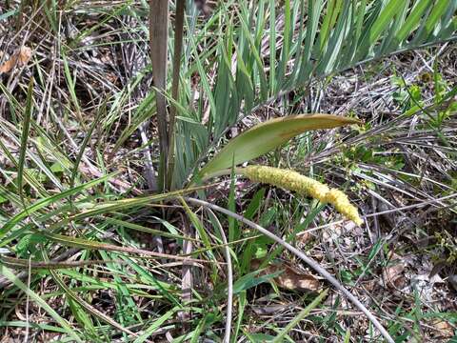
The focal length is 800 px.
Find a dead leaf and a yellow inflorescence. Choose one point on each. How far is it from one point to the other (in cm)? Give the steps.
Dead leaf: pixel (289, 277), depth ≈ 98.6 cm
Yellow inflorescence: pixel (303, 188), depth ≈ 77.2 cm
Offset in the image plane ≈ 11.5 cm
Depth offset = 98.6 − 77.2 = 21.4 cm
Total distance = √(offset in the image plane² + depth offset²) = √(11.5² + 21.4²) = 24.3 cm
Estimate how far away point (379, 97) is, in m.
1.176
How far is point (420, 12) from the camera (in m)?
0.816
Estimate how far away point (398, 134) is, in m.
1.075
